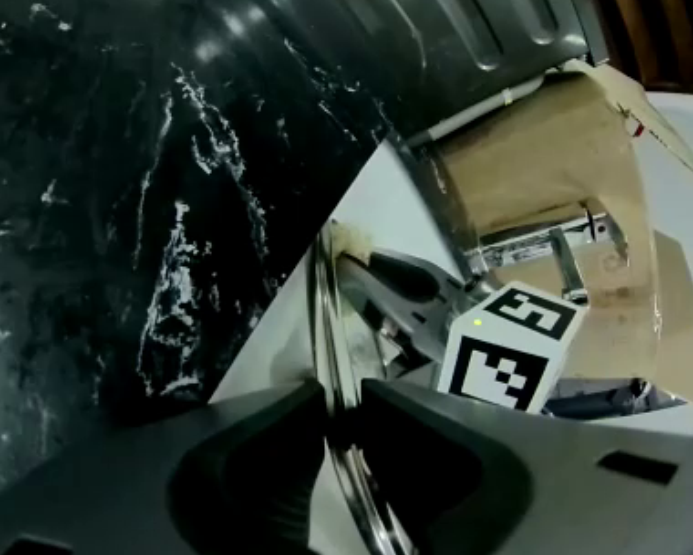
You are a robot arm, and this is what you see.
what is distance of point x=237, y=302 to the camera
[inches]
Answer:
3.2 inches from the camera.
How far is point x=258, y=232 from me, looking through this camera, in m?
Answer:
Its depth is about 0.091 metres.
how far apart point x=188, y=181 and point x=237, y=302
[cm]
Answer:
I get 4.0 centimetres.
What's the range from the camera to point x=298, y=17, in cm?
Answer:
Depth: 14.2 centimetres.
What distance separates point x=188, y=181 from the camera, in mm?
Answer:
The camera is 73 millimetres from point x=188, y=181.
